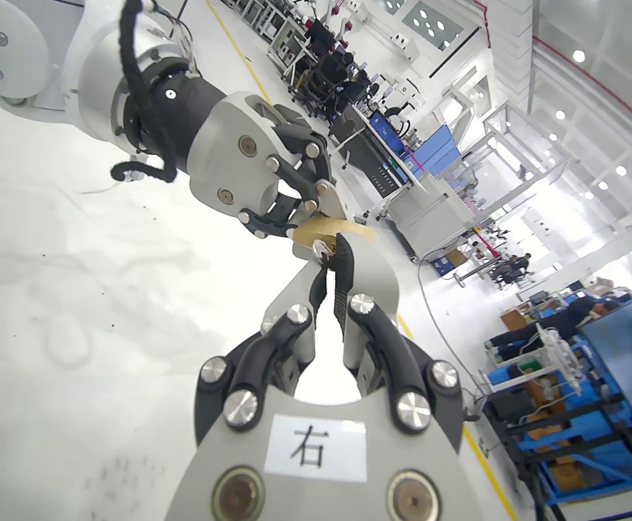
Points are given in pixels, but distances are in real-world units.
> From the spot at pixel x=444, y=89, how far is the spot at pixel x=134, y=476?
703.3 cm
> Camera distance of the spot at pixel x=584, y=210?
461.4 cm
> I'd like to know the distance between the spot at pixel x=581, y=330 and the spot at pixel x=249, y=156.
396.3 cm
> Could you estimate how far the spot at pixel x=581, y=330 is from the camera?
252.5 cm
> Depth to the spot at pixel x=249, y=156, please.
13.3 cm
